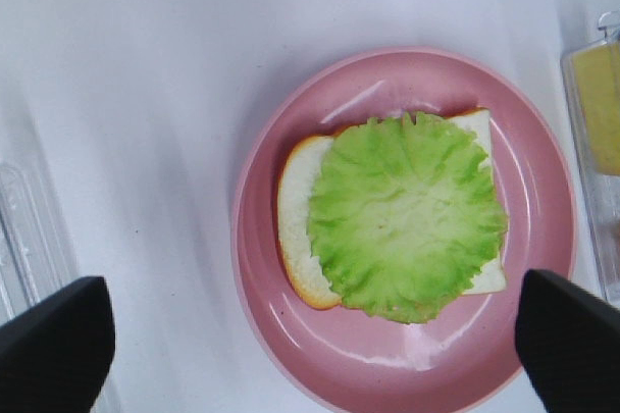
What's the sideways correction so the jaws line up with the glossy pink plate near [399, 396] in centimeters? Digits only. Use signs: + is right.
+5.1
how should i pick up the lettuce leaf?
pinch it gently by the edge
Compute the depth of the glossy pink plate near [399, 396] in camera coordinates. Answer in centimeters. Digits only.
29.4
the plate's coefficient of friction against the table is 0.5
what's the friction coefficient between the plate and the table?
it's 0.5
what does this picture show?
it's a view from above of a lettuce leaf on a slice of bread on a pink plate, with dark gripper tips at the sides.
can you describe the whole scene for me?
a pink plate sits on a white surface, holding a slice of bread with a ruffled green lettuce leaf on top. there are clear containers at the left and right edges, and the right one has something yellow in it. two dark gripper fingers poke in from the lower left and lower right.
